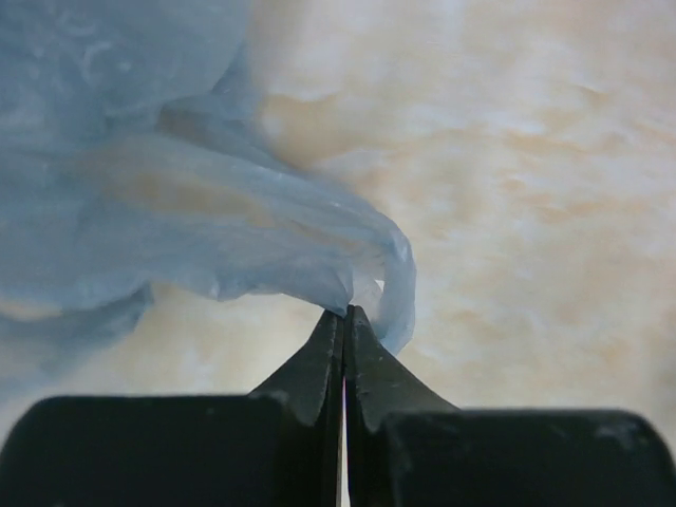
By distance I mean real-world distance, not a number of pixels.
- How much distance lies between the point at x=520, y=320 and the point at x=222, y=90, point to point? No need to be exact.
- 0.19 m
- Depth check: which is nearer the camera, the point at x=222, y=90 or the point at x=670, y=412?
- the point at x=222, y=90
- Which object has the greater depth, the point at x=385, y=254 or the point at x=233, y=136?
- the point at x=385, y=254
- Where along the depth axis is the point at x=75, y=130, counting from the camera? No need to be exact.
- 0.16 m
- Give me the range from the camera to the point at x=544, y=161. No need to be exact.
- 0.22 m
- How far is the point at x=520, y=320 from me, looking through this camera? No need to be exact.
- 0.25 m
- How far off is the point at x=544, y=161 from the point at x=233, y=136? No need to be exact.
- 0.15 m
